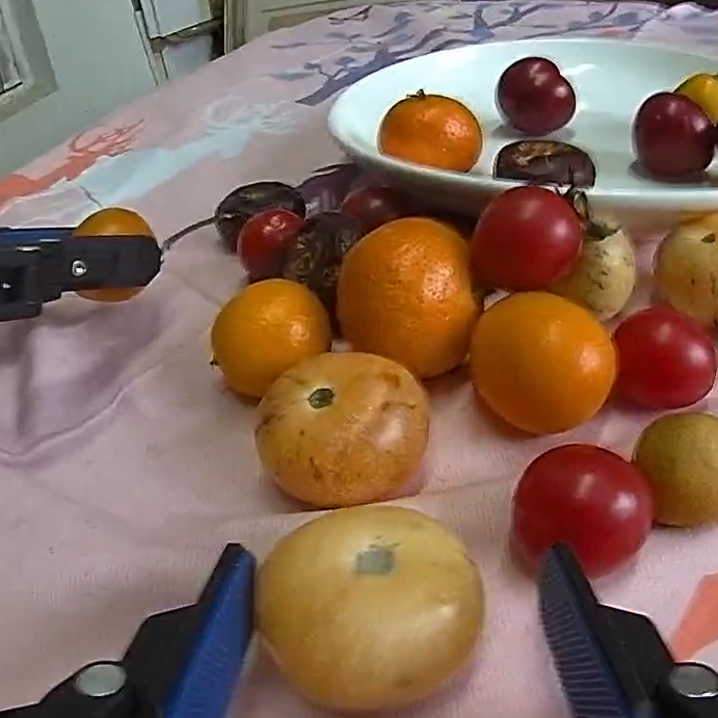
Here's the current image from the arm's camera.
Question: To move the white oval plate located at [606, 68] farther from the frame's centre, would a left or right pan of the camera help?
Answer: Left

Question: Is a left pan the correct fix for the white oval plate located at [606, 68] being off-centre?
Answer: No

